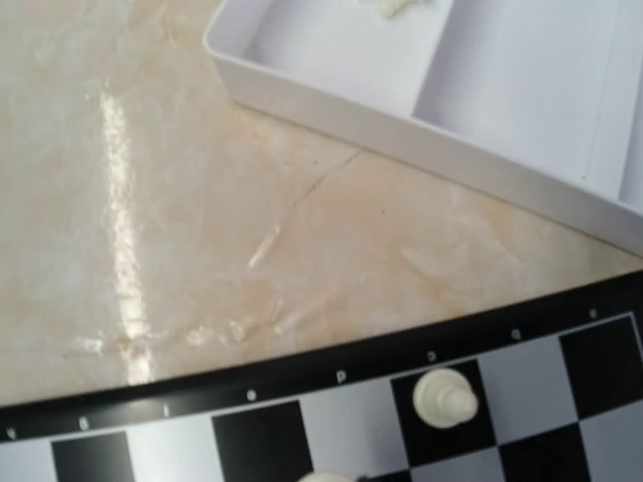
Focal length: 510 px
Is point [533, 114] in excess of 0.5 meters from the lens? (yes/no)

no

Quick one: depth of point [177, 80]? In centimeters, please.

22.0 centimeters, roughly.

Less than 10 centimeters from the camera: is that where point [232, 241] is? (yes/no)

no

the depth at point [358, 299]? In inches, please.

It's 7.7 inches away.

